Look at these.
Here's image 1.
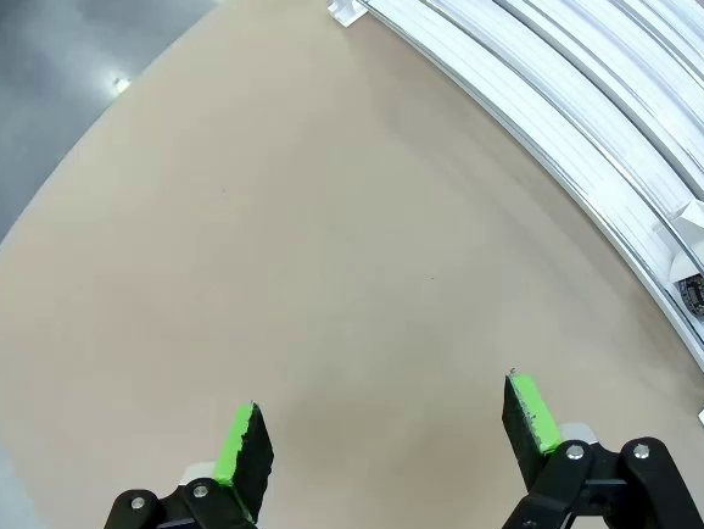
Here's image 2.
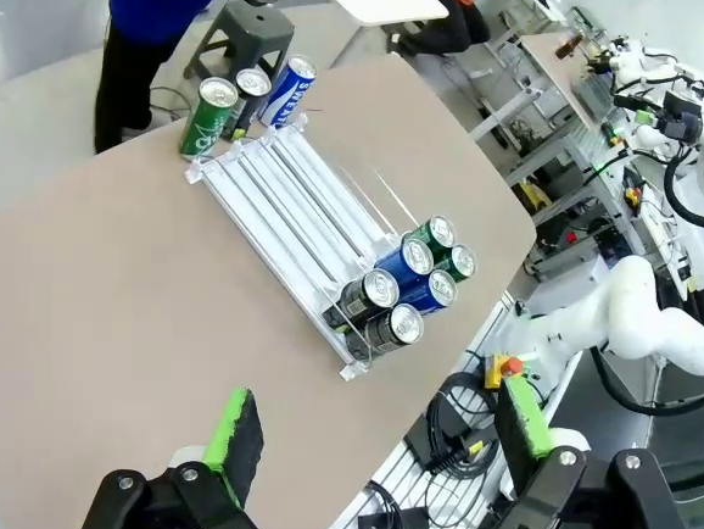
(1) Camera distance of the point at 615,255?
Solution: Around 2162 millimetres.
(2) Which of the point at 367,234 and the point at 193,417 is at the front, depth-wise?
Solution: That would be the point at 193,417.
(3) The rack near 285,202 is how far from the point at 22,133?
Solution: ~1340 millimetres
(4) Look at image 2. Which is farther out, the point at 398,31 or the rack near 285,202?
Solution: I'd go with the point at 398,31.
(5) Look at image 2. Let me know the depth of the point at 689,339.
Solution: Looks like 724 millimetres.
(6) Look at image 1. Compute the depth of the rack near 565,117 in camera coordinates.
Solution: Somewhere near 232 millimetres.
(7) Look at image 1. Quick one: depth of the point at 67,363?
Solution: About 285 millimetres from the camera.
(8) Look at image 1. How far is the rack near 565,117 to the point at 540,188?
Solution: approx 48 millimetres
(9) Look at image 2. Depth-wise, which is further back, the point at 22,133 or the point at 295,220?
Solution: I think the point at 22,133.
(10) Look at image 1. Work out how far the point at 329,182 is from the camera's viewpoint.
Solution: 261 millimetres, roughly.
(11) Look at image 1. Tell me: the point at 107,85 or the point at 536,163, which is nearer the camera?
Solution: The point at 536,163.
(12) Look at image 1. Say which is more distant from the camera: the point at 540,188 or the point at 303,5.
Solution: The point at 303,5 is the more distant one.
